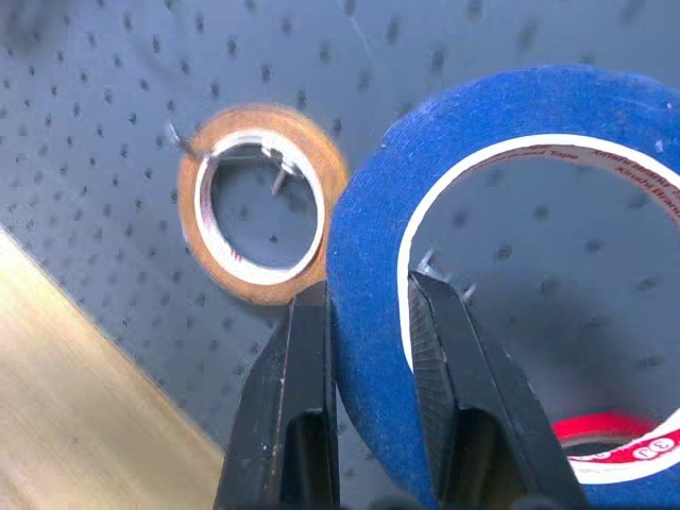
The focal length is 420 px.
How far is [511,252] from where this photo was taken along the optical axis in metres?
0.159

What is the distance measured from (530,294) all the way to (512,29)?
0.097 m

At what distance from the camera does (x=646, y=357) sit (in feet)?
0.498

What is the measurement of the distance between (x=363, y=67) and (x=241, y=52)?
2.38 inches

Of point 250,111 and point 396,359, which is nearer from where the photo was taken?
point 396,359

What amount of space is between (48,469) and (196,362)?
120 millimetres

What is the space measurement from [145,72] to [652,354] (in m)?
0.262

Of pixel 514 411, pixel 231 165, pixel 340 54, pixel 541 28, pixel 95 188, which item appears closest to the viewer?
pixel 514 411

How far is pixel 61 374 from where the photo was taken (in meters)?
0.284

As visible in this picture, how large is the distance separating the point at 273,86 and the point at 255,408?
0.159 metres

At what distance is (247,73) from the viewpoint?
19.2 cm

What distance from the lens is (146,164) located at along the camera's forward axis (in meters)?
0.234

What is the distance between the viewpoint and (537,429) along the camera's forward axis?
0.193 ft

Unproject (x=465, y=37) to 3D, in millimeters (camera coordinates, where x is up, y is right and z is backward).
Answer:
(80, 50, -153)

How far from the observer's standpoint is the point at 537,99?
0.310ft

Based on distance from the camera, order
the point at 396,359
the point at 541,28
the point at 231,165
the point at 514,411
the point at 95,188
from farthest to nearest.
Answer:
1. the point at 95,188
2. the point at 231,165
3. the point at 541,28
4. the point at 396,359
5. the point at 514,411

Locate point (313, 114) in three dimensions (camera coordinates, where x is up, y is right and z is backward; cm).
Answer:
(6.1, -0.8, -18.2)

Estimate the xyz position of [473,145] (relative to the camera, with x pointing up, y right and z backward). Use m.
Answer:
(0.025, 0.032, -0.096)

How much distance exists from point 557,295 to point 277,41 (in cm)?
15.6

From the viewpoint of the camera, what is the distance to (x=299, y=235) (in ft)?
0.646

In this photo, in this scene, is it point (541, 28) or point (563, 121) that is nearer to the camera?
point (563, 121)

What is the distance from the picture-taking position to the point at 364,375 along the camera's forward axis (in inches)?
3.41

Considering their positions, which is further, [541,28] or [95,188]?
[95,188]
